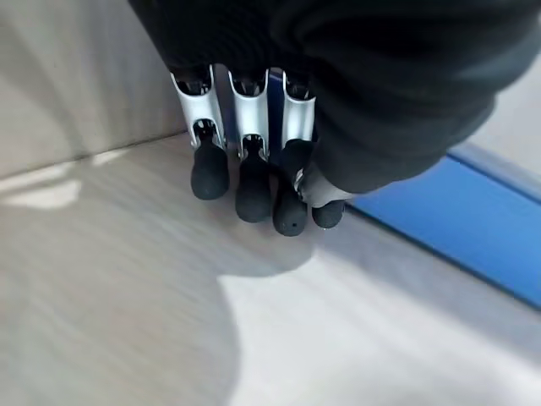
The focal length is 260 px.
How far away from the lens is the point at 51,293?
81 millimetres

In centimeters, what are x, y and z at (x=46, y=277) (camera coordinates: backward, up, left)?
(-8.3, -1.9, 7.3)

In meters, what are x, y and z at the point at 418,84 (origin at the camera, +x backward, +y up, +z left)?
(-0.043, 0.022, -0.023)

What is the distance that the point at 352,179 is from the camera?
0.07 m

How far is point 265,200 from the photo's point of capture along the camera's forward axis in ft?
0.39

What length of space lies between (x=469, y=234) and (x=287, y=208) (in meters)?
0.09

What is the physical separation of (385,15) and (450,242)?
0.12 m

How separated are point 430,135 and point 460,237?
0.326ft

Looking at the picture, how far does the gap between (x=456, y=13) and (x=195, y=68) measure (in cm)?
9.2

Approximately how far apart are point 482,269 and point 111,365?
0.17 m

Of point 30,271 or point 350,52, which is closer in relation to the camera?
point 350,52

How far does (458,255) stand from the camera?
5.35 inches

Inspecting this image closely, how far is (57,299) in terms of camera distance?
0.08 metres

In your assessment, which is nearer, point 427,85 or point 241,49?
point 427,85

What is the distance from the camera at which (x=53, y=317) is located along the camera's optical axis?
7.7cm

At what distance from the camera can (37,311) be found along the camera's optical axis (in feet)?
0.25

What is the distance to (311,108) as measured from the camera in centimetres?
11.8

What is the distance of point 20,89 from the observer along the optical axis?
0.09m

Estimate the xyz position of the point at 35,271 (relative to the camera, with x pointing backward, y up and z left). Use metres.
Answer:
(-0.083, -0.018, 0.076)

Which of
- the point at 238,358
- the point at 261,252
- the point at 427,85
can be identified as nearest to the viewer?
the point at 427,85

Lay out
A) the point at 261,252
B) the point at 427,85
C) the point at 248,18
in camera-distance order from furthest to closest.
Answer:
the point at 261,252
the point at 248,18
the point at 427,85

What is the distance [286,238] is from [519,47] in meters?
0.10

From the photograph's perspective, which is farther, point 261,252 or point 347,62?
point 261,252
